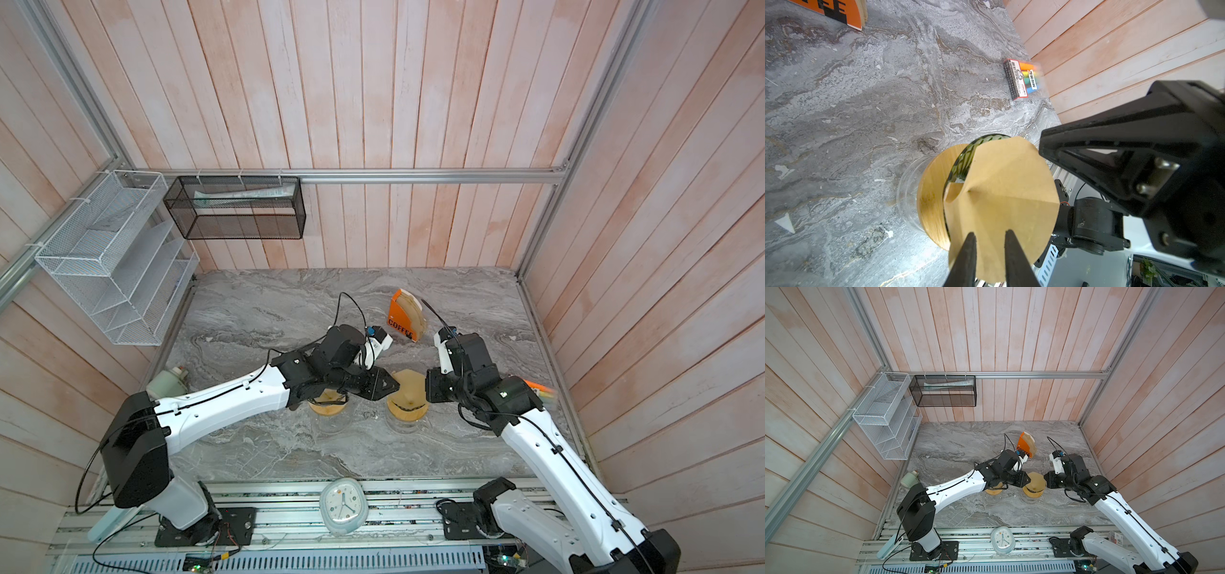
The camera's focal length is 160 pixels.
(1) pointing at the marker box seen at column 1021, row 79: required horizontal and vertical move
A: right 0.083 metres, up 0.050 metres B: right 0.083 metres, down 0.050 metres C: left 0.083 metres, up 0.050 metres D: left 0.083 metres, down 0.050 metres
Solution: A
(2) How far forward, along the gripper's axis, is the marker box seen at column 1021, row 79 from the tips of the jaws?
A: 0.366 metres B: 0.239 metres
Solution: A
